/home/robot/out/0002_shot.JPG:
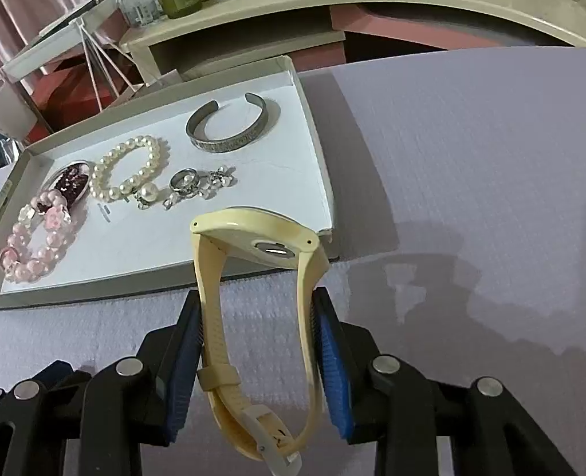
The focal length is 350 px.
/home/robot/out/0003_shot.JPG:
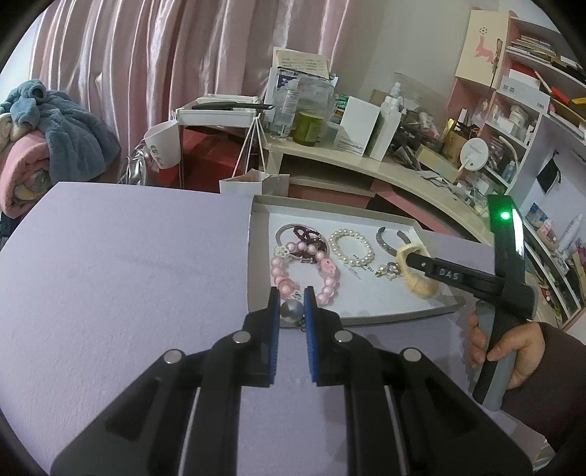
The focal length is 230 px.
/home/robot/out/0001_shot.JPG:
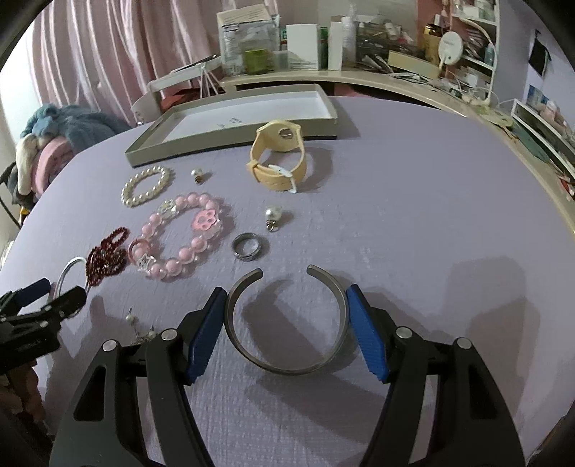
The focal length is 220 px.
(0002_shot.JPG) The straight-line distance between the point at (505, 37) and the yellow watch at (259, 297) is 21 inches.
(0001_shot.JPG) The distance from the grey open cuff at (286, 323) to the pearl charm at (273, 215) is 3 inches.
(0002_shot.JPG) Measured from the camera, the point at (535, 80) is 9 inches away.
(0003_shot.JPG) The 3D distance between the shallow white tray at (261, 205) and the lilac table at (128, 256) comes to 8 inches.
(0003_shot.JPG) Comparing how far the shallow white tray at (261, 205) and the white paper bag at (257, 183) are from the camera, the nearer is the shallow white tray.
